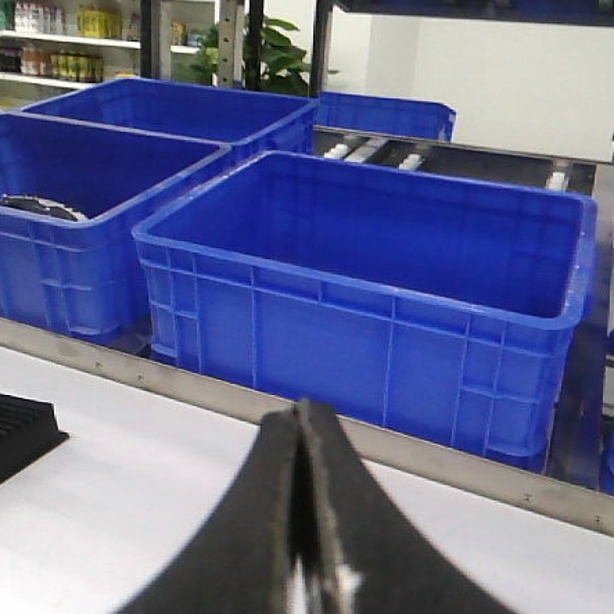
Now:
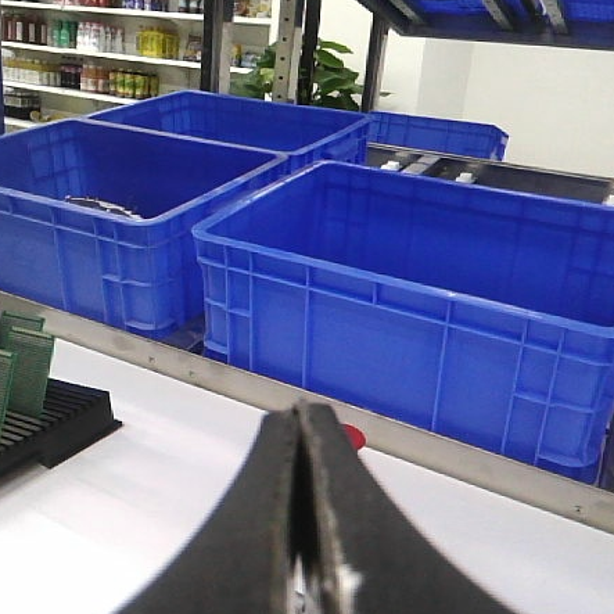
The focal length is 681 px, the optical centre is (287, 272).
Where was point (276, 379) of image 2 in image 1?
[226, 380]
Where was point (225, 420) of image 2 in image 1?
[177, 426]
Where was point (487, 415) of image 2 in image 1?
[435, 408]
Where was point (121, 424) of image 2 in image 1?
[67, 436]
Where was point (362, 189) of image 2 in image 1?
[308, 179]
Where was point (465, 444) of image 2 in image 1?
[415, 437]
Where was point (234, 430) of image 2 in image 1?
[188, 436]
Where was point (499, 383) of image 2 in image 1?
[446, 376]
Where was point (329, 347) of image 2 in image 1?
[277, 346]
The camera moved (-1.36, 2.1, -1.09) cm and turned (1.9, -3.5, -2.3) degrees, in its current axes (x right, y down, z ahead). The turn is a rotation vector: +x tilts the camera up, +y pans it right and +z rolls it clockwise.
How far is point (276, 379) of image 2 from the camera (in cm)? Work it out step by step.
Same point in image 1: (226, 380)
Lens distortion: small
With the camera's turn undone = (226, 380) rotated by (-1.9, 3.5, 2.3) degrees = (263, 401)
Parallax in y = 401 - 379 = 22 px
Pixels from centre = 401 - 272 = 129 px
Depth = (focal length * move down - pixels from centre * move ahead) / parallax = (681 * 2.1 - 129 * (-1.09)) / 22 = (1430.1 - (-140.61)) / 22 = 1570.71 / 22 = 71.4 cm
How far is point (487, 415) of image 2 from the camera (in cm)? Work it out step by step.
Same point in image 1: (435, 408)
Lens distortion: small
With the camera's turn undone = (435, 408) rotated by (-1.9, 3.5, 2.3) degrees = (474, 441)
Parallax in y = 441 - 415 = 26 px
Pixels from centre = 441 - 272 = 169 px
Depth = (focal length * move down - pixels from centre * move ahead) / parallax = (681 * 2.1 - 169 * (-1.09)) / 26 = (1430.1 - (-184.21)) / 26 = 1614.31 / 26 = 62.1 cm
